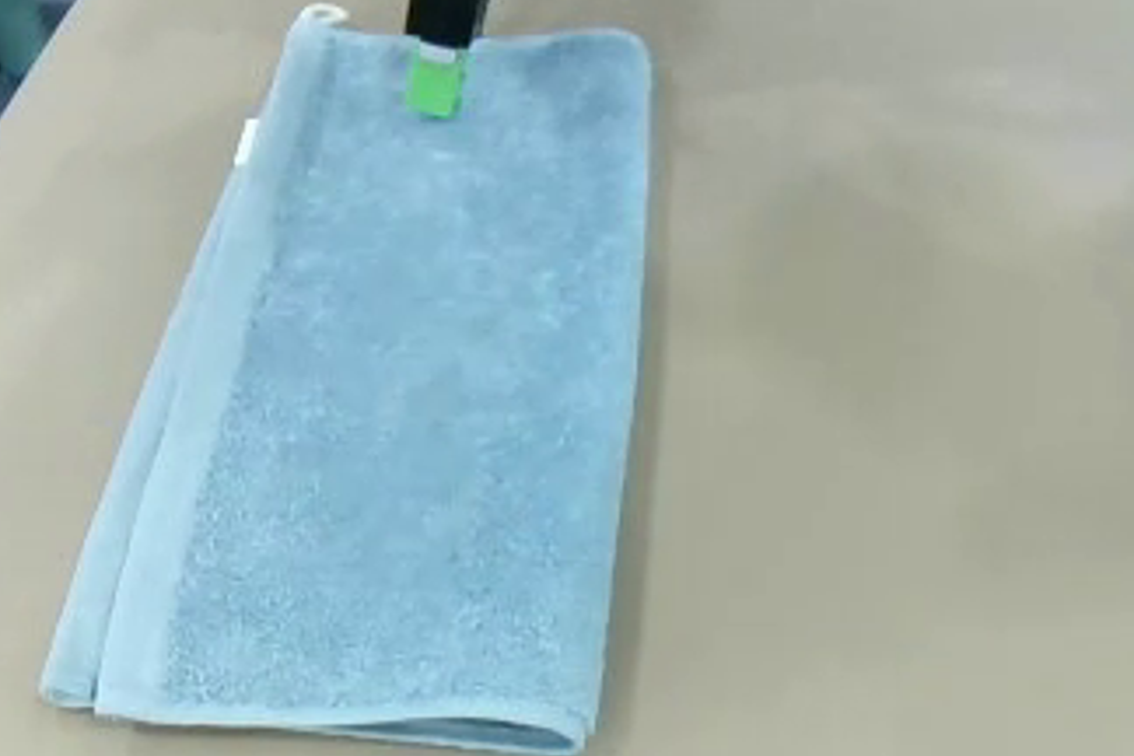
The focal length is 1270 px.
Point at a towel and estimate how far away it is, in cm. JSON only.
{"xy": [355, 530], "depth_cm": 42.4}
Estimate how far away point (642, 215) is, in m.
0.50
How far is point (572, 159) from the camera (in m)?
0.52
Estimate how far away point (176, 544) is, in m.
0.42
